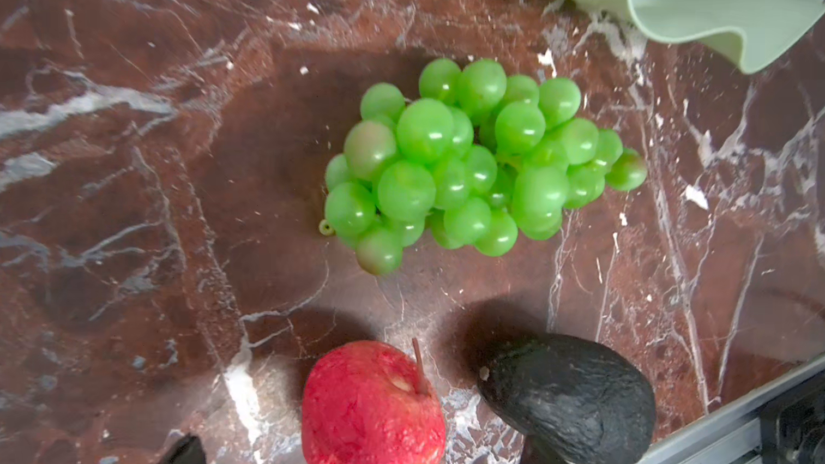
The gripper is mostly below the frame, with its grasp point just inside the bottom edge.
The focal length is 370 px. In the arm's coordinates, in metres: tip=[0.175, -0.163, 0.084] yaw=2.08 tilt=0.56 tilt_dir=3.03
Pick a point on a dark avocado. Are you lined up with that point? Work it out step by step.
Dark avocado: at (571, 409)
Going straight down, the gripper lands at: (319, 397)
Gap right in the picture ≈ 0.107 m
Gap up in the picture ≈ -0.015 m
Picture right, in the arm's axes = (cos(yaw), sin(yaw)) = (cos(2.08), sin(2.08)) = (-0.487, 0.873)
Picture up, in the arm's axes = (-sin(yaw), cos(yaw)) = (-0.873, -0.487)
Move = gap right · picture right + gap up · picture up = 0.107 · (-0.487, 0.873) + (-0.015) · (-0.873, -0.487) = (-0.039, 0.101) m
Target = tip + move = (0.175, -0.163) + (-0.039, 0.101) = (0.136, -0.062) m
Length of the move = √((-0.039)² + 0.101²) = 0.108 m
Lined up (within 0.02 m)? 0.108 ≥ 0.02, so no
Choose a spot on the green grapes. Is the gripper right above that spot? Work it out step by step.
Green grapes: at (469, 166)
Going straight down, the gripper lands at: (319, 397)
Gap right in the picture ≈ 0.051 m
Gap up in the picture ≈ 0.078 m
Picture right, in the arm's axes = (cos(yaw), sin(yaw)) = (cos(2.08), sin(2.08)) = (-0.487, 0.873)
Picture up, in the arm's axes = (-sin(yaw), cos(yaw)) = (-0.873, -0.487)
Move = gap right · picture right + gap up · picture up = 0.051 · (-0.487, 0.873) + 0.078 · (-0.873, -0.487) = (-0.093, 0.007) m
Target = tip + move = (0.175, -0.163) + (-0.093, 0.007) = (0.082, -0.156) m
Length of the move = √((-0.093)² + 0.007²) = 0.093 m
Lined up (within 0.02 m)? 0.093 ≥ 0.02, so no
